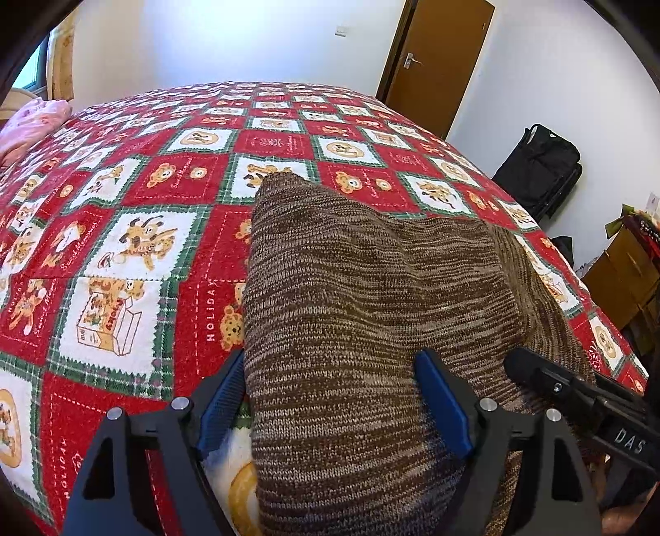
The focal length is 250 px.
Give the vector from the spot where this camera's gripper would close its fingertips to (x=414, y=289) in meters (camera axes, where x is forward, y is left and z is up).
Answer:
(0.008, -0.046, 0.032)

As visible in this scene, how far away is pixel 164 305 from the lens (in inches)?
4.38

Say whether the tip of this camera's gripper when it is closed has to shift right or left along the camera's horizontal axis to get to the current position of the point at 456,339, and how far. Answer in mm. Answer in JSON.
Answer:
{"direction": "right", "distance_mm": 70}

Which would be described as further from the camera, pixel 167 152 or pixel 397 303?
pixel 167 152

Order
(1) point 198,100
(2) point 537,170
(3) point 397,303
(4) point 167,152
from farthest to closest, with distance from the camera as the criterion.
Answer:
(2) point 537,170 → (1) point 198,100 → (4) point 167,152 → (3) point 397,303

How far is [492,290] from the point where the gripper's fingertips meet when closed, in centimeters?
11.7

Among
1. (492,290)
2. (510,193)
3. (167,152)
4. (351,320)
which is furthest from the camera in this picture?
(510,193)

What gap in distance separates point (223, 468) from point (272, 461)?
27mm

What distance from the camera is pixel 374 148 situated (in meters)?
0.32

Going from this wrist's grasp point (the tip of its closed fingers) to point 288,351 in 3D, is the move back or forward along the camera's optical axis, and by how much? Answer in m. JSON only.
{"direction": "back", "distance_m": 0.043}

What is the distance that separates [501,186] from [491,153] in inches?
16.63

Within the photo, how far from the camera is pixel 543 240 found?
1.036 feet

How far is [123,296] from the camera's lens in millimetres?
105

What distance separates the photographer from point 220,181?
18.9 centimetres

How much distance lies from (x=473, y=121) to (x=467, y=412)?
2364mm

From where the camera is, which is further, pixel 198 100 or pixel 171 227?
pixel 198 100

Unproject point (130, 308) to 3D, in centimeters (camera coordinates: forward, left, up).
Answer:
(10.3, 10.7, -1.3)

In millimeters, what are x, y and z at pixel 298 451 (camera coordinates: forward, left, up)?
(68, 11, -54)

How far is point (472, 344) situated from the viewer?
12.9 centimetres

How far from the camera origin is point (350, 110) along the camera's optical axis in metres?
0.50

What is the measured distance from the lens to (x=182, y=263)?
0.13 metres

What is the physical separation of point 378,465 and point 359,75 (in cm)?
206.8

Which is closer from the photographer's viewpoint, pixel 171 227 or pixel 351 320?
pixel 351 320

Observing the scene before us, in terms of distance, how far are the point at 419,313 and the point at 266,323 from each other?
0.264ft

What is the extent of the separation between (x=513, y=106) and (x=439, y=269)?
6.831 ft

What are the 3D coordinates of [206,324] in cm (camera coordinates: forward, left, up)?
(11.3, 6.2, -2.0)

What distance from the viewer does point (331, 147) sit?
27.7 centimetres
